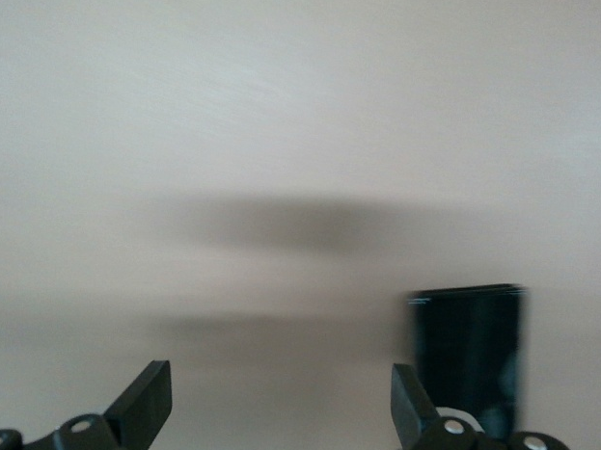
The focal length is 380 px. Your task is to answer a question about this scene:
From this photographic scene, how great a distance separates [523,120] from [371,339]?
0.163 meters

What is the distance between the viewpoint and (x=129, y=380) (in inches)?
9.52

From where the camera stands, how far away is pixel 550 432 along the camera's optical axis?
0.263m

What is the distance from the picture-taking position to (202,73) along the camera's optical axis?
8.17 inches

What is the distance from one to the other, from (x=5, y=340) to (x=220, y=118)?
0.635 ft

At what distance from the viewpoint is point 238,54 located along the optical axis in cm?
20.6

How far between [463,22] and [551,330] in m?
0.205

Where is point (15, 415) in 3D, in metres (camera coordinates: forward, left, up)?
(0.244, 0.186, -0.125)

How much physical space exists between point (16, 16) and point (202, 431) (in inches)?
10.54

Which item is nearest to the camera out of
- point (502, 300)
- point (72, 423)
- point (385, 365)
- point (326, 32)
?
point (72, 423)

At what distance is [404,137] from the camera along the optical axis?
21.8cm

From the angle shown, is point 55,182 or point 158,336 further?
point 158,336

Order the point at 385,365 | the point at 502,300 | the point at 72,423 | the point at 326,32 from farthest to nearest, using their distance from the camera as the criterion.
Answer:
the point at 385,365 > the point at 502,300 > the point at 326,32 > the point at 72,423

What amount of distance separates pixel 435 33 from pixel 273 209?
0.135 meters

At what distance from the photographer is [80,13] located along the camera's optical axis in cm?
20.0

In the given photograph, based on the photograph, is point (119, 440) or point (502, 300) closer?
point (119, 440)

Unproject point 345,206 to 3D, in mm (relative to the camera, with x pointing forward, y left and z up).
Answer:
(225, -27, 11)

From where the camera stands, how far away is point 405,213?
22.7cm

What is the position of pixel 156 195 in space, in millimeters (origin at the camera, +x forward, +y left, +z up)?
(220, 84, 17)

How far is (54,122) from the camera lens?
210 millimetres

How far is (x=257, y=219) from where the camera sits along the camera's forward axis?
224mm

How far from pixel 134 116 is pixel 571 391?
338 millimetres

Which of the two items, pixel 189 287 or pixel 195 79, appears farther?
pixel 189 287
